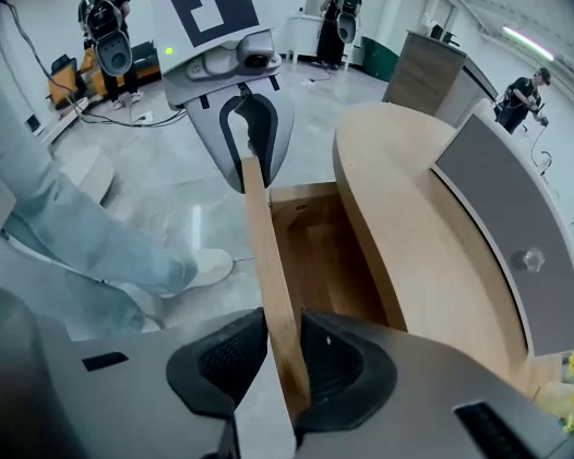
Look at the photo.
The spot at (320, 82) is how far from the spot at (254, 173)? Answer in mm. 2142
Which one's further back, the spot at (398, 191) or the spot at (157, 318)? spot at (157, 318)
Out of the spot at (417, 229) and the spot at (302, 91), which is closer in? spot at (417, 229)
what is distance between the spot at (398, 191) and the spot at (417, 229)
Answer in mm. 32
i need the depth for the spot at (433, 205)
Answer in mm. 106
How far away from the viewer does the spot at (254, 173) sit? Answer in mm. 147
